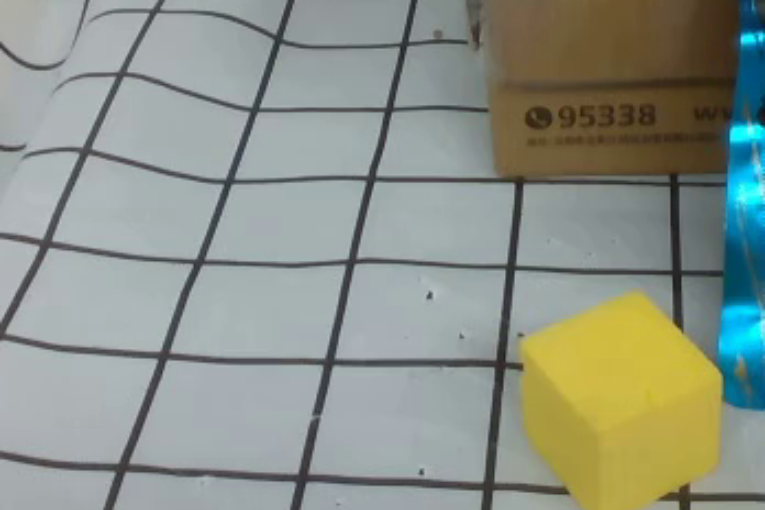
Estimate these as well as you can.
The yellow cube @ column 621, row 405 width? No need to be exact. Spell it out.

five centimetres

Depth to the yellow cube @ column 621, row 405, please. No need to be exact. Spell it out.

thirty-two centimetres

